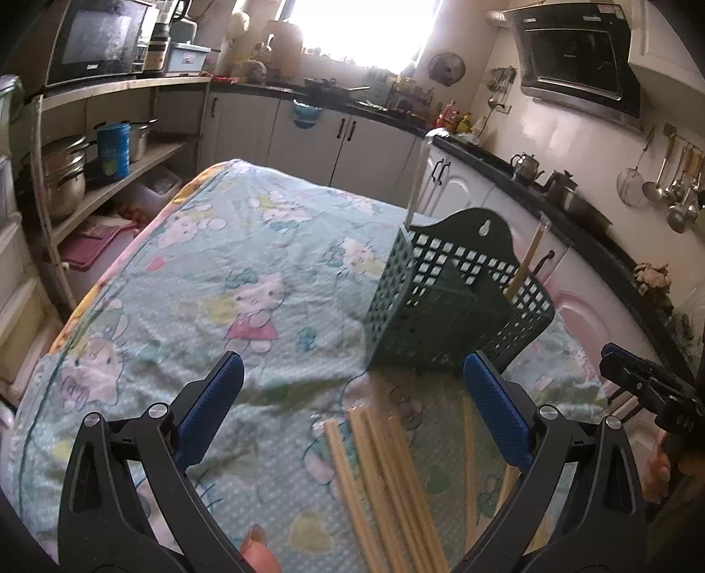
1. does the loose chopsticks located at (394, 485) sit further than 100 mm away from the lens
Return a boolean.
true
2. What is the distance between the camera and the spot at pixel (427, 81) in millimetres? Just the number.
1631
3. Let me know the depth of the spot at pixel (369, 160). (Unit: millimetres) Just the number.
1526
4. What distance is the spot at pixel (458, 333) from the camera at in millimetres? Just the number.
236
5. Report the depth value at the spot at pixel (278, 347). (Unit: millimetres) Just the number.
242
